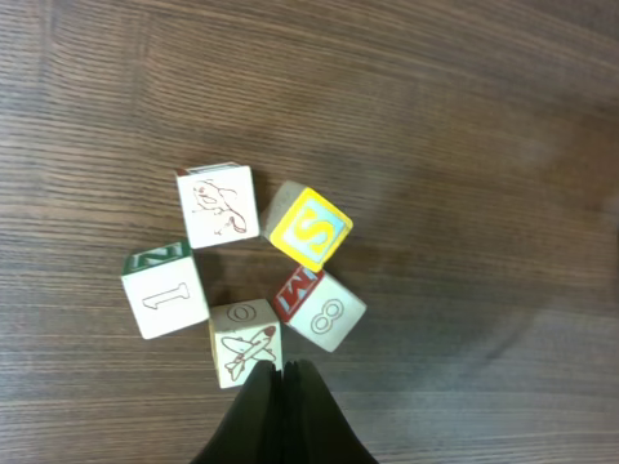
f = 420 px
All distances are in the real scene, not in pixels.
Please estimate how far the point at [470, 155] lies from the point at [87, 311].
219 mm.
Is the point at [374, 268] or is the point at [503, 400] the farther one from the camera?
The point at [503, 400].
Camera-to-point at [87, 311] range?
192 mm.
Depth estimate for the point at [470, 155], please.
243 mm.
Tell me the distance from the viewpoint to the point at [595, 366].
324 mm.
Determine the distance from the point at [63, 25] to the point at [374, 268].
188 mm.
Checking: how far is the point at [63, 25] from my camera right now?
165 mm.
